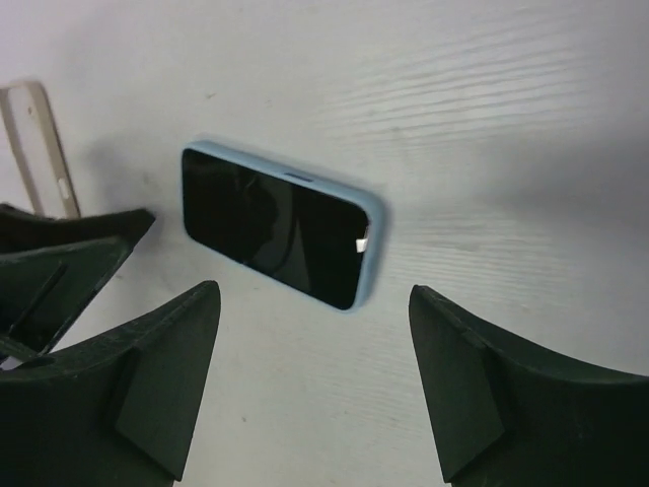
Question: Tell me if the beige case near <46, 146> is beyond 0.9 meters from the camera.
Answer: nope

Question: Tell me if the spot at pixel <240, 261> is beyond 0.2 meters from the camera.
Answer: yep

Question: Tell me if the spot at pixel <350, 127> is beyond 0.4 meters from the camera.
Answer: nope

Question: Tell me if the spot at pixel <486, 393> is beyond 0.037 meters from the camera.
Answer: yep

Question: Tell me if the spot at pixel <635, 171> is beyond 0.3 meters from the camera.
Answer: nope

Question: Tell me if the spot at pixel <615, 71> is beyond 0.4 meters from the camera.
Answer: nope

